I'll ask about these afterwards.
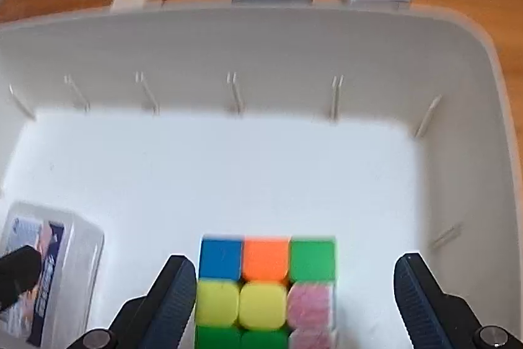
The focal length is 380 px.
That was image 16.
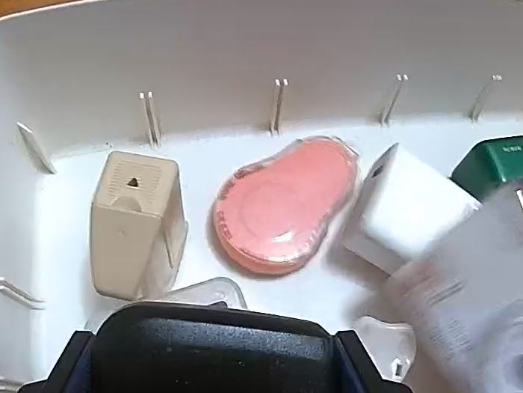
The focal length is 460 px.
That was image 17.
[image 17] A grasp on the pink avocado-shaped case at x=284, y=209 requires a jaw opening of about 4.6 cm.
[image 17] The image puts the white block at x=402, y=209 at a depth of 17.6 cm.
